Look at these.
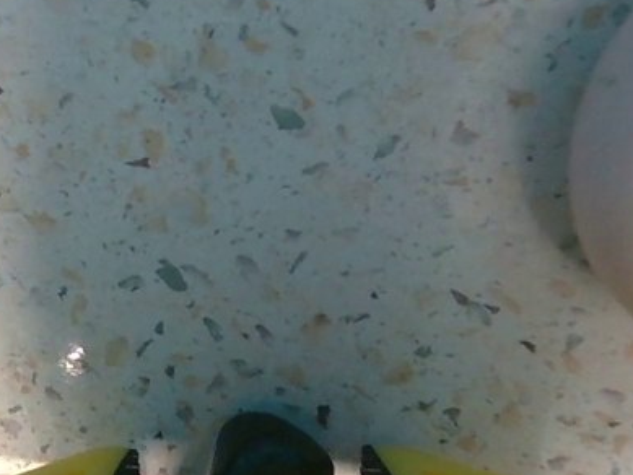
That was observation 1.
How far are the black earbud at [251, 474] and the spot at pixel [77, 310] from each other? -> Around 33 millimeters
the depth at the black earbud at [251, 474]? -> Around 84 millimeters
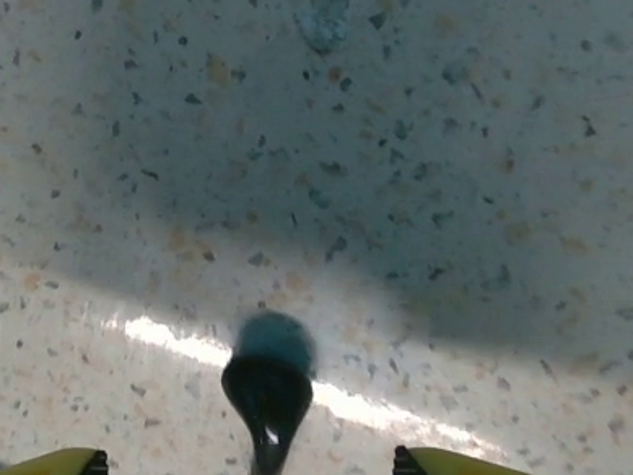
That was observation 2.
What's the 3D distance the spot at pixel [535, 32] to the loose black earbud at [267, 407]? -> Around 73 millimeters
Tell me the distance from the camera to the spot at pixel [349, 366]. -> Around 117 millimeters
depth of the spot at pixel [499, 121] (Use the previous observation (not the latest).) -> Around 79 millimeters
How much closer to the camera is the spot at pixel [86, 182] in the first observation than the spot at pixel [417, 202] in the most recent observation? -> 25 millimeters
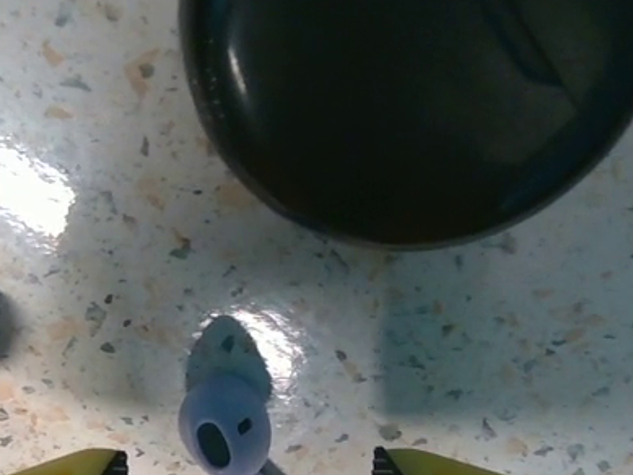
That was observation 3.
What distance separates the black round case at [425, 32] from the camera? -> Around 62 millimeters
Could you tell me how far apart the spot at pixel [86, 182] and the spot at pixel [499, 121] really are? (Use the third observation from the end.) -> Around 52 millimeters
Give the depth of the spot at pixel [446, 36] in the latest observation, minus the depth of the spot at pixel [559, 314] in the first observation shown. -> -24 millimeters
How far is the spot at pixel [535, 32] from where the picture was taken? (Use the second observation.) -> Around 98 millimeters
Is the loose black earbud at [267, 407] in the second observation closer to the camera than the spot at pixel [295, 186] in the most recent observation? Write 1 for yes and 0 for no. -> 0
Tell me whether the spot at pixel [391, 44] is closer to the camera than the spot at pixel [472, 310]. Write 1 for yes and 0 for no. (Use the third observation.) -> 1
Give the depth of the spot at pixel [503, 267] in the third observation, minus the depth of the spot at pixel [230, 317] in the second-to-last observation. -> -22 millimeters
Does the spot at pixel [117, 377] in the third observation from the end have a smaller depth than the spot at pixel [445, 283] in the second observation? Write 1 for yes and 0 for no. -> 1
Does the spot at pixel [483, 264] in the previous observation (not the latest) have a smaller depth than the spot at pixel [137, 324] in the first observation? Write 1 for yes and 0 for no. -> 0
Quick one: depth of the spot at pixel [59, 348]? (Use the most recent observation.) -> Around 96 millimeters
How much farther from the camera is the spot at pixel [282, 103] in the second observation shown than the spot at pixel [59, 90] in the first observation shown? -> 25 millimeters
